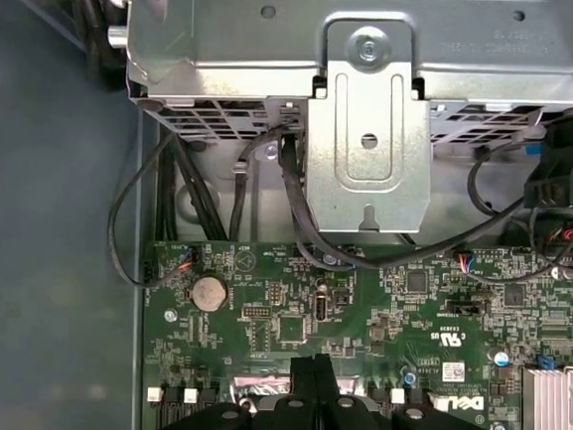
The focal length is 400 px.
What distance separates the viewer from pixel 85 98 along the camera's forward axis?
0.172 m

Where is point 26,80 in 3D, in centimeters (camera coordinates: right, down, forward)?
(-8.9, -4.6, 13.4)

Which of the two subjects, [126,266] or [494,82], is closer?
[494,82]

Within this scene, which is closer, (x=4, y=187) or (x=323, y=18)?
(x=4, y=187)

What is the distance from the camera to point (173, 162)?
0.251 metres

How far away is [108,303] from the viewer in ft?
0.649

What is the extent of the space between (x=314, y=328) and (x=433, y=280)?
0.250 ft

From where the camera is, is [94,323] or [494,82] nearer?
[494,82]

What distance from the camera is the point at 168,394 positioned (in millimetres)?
219

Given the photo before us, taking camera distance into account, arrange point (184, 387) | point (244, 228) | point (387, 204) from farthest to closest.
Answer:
1. point (244, 228)
2. point (184, 387)
3. point (387, 204)

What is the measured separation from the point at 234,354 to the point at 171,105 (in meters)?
0.148

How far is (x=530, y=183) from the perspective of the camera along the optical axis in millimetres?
185

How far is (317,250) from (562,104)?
0.138 metres

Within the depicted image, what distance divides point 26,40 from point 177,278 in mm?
144

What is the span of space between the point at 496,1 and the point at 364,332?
178 mm

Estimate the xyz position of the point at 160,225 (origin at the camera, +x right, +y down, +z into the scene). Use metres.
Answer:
(-0.079, 0.007, 0.249)

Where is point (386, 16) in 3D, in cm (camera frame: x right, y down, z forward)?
(4.0, -7.9, 15.4)

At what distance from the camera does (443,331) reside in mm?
233

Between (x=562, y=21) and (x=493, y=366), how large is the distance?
7.27 inches

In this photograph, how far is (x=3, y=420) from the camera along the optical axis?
0.127 meters

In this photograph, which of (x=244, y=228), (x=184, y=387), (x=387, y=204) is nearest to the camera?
(x=387, y=204)

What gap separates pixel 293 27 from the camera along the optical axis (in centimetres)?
15.5

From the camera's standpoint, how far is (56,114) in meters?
0.151
